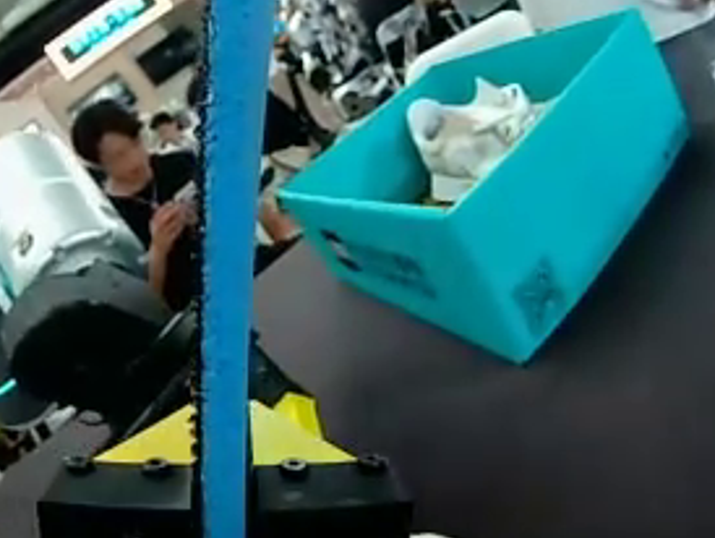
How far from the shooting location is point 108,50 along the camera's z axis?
5.93 m

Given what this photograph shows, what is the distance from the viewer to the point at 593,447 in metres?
0.31

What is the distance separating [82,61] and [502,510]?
711.3 centimetres

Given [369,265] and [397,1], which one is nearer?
[369,265]

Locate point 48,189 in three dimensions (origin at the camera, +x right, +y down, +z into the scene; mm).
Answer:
(-217, -54, 342)

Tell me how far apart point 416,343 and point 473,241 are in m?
0.18

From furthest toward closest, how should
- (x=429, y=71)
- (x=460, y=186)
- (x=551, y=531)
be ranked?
(x=429, y=71) → (x=460, y=186) → (x=551, y=531)

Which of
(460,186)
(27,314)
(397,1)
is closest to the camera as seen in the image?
(27,314)

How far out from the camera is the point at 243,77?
2.30 inches

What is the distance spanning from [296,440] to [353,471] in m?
0.02

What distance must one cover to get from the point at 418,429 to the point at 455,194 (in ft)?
1.06

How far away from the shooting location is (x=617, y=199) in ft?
1.39

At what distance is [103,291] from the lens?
0.838 feet

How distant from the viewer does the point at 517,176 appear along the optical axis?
367mm

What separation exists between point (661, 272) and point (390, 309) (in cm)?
29.0

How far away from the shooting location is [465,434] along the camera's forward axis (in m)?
0.38

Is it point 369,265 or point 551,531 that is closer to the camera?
point 551,531

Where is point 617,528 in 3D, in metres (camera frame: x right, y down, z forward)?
(0.149, 0.142, 0.253)

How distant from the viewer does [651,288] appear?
0.38 meters

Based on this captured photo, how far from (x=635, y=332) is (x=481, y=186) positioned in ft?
0.51

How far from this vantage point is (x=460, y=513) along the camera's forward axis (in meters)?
0.33

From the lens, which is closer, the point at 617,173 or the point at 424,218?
the point at 424,218

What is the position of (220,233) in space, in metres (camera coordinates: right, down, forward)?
(-0.016, -0.004, 0.064)
